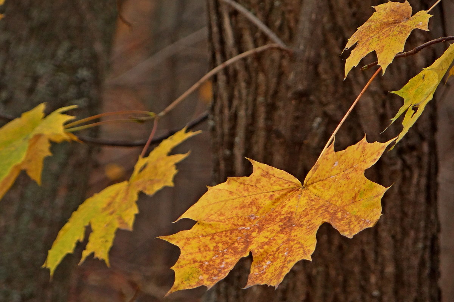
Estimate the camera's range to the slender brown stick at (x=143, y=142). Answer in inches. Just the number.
15.5

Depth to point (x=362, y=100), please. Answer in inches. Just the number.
13.4

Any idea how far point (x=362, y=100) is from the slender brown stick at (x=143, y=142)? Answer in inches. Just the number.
5.5

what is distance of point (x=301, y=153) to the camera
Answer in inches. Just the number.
13.5

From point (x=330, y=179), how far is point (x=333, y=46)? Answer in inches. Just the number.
4.4

